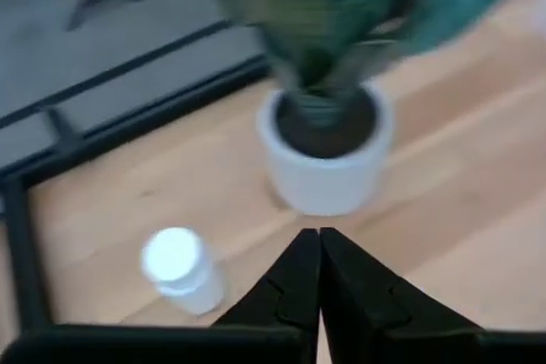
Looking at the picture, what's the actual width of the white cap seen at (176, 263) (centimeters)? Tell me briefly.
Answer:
Close to 3.7 cm.
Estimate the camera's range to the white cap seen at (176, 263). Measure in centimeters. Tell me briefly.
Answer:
23.5 cm.
